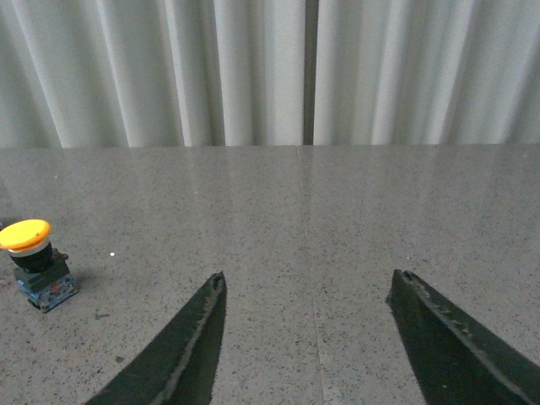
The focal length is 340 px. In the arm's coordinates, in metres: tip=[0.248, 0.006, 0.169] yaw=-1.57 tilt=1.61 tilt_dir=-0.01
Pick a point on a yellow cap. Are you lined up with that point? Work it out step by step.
Yellow cap: pixel (23, 235)
Spot straight below the gripper: below the picture
Offset right in the picture: about -0.211 m
Offset up in the picture: about 0.150 m
Picture right, in the arm's axes = (cos(yaw), sin(yaw)) = (cos(-1.57), sin(-1.57)) = (0.001, -1.000)
Picture up, in the arm's axes = (-sin(yaw), cos(yaw)) = (1.000, 0.001)
Move = offset right * picture right + offset up * picture up = -0.211 * (0.001, -1.000) + 0.150 * (1.000, 0.001) = (0.150, 0.211) m
New position = tip + move = (0.248, 0.006) + (0.150, 0.211) = (0.398, 0.217) m
Distance to move = sqrt(0.150^2 + 0.211^2) = 0.259 m
Lined up (within 0.02 m)? 0.259 >= 0.02, so no
